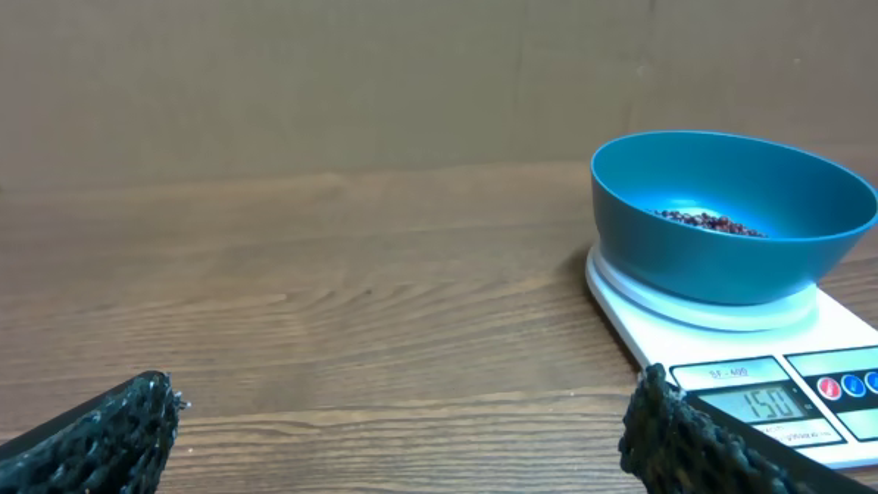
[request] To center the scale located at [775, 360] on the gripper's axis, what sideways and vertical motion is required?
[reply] Right by 8.8 inches, then down by 4.9 inches.
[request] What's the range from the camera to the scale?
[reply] 11.3 inches.
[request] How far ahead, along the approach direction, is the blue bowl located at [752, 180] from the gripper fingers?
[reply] 11.2 inches.
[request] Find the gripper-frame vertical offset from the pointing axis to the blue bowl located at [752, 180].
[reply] Down by 2.2 inches.
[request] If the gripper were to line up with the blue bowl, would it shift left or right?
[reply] Right.
